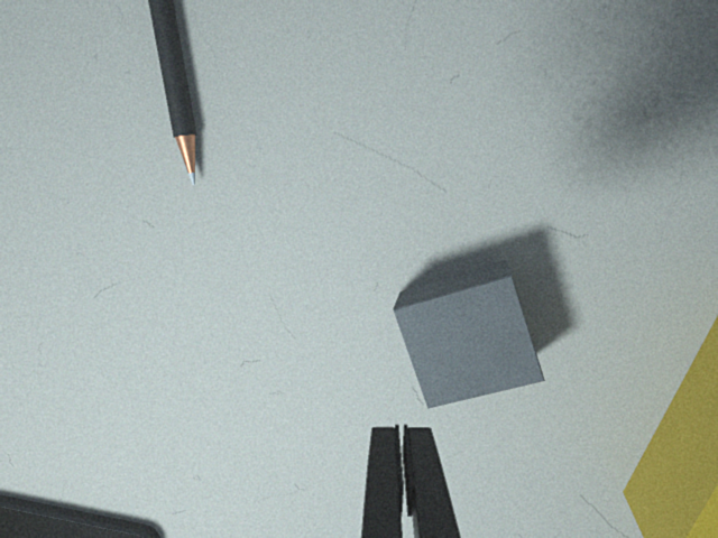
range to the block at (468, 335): 20.4 cm
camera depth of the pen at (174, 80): 22.0 cm
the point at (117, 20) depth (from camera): 22.8 cm
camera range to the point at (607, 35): 19.6 cm
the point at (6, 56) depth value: 24.1 cm
